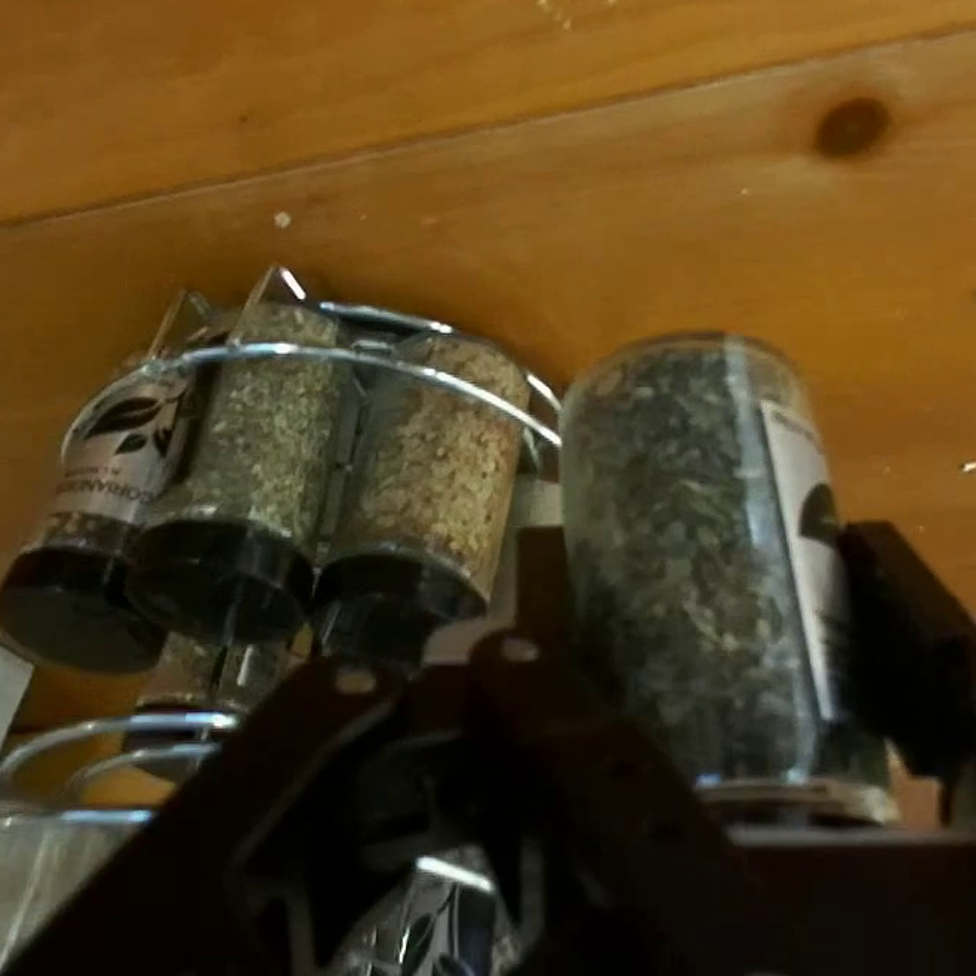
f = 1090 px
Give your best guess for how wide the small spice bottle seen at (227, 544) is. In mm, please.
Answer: ~37mm
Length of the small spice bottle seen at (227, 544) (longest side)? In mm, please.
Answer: ~75mm
